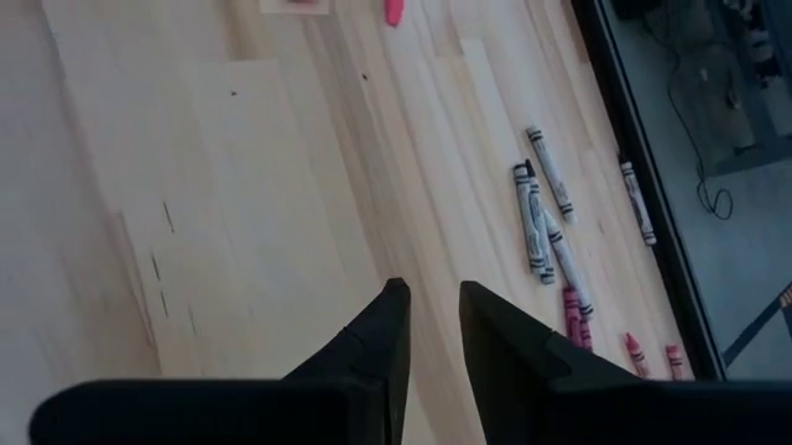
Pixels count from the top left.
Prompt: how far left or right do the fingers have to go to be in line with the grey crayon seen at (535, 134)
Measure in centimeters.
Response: 9.1 right

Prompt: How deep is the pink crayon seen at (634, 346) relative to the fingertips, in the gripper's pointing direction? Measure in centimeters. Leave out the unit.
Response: 17.4

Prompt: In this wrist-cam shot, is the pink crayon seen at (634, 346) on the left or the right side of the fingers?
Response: right

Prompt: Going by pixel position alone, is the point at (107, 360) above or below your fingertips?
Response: below

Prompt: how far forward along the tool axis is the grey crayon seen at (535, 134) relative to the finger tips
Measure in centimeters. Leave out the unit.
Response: 21.4

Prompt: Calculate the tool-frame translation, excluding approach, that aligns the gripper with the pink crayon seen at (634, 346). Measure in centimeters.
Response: 17.8 right / 15.0 down

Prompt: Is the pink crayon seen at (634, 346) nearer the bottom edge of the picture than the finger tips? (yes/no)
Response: yes

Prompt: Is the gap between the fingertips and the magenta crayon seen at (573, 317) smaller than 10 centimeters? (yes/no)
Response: no

